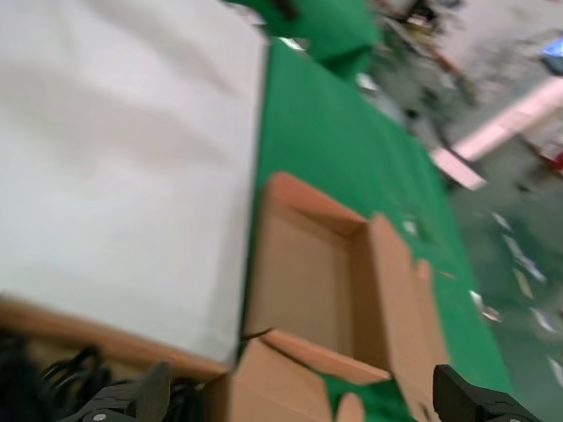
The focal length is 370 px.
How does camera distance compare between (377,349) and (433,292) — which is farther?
(433,292)

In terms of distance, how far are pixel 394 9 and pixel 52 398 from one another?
6136mm

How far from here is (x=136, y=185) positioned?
415mm

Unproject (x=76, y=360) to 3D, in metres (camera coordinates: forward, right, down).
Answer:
(0.275, -0.155, 0.113)

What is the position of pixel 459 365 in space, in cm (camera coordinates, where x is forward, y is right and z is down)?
(62.7, 30.5, 26.5)

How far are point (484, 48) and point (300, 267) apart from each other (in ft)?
21.07

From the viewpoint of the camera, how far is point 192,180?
473mm

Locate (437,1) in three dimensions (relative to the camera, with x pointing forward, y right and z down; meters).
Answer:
(5.135, 2.173, -2.917)

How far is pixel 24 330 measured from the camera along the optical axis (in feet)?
0.84

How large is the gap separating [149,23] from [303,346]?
1.796ft

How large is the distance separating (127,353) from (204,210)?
211mm

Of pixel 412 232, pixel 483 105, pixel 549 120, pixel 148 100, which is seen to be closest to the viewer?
pixel 148 100

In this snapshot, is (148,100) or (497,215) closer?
(148,100)

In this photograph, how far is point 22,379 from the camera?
24.7cm

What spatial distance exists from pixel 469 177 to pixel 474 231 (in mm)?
500

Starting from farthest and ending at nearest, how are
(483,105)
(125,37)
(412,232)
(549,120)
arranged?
(549,120), (483,105), (412,232), (125,37)

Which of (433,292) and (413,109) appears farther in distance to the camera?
(413,109)

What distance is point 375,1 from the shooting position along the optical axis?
5.31m

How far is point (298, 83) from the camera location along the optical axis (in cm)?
81.8

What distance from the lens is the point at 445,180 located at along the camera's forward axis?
327.7cm

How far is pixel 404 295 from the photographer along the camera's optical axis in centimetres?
58.7

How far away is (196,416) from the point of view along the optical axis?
0.29m

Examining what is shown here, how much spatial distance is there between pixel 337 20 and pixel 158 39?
959 millimetres
